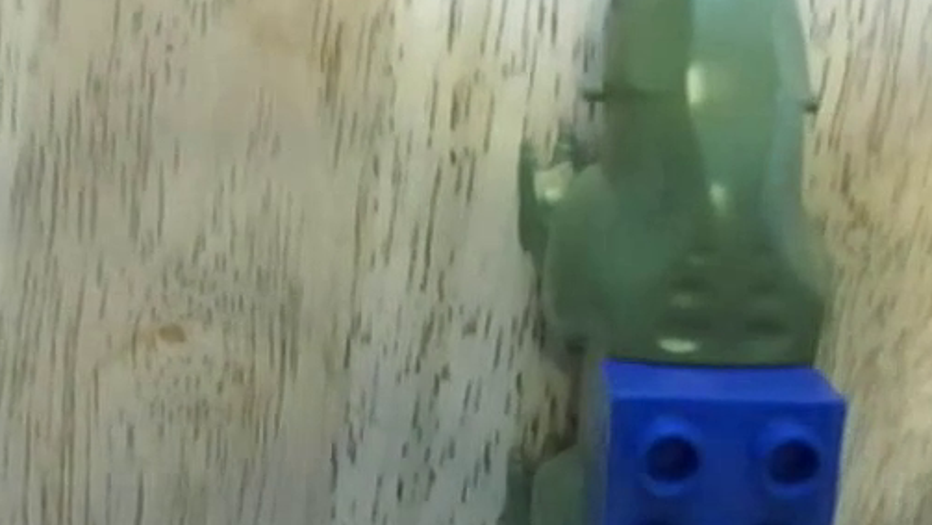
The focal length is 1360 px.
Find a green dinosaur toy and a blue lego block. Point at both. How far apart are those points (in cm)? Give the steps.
Green dinosaur toy: at (708, 119), depth ≈ 19.4 cm
Blue lego block: at (721, 488), depth ≈ 19.7 cm
Offset across the image ≈ 5.3 cm
Depth offset = 19.7 - 19.4 = 0.3 cm
Total distance = sqrt(offset across the image^2 + depth offset^2) = sqrt(5.3^2 + 0.3^2) = 5.3 cm
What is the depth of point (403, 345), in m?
0.242
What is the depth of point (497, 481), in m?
0.254
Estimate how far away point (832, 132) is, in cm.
24.6
